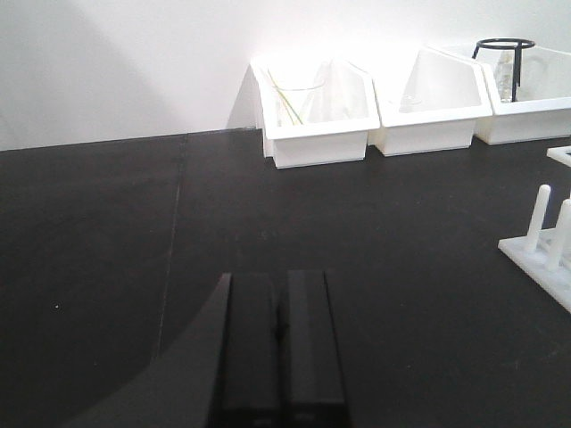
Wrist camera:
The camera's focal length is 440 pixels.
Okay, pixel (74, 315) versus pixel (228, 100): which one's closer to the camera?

Pixel (74, 315)

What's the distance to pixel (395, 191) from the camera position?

546 mm

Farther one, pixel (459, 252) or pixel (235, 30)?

Pixel (235, 30)

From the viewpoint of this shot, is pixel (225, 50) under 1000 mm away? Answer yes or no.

Yes

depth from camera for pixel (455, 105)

673 mm

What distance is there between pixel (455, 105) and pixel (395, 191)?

221 mm

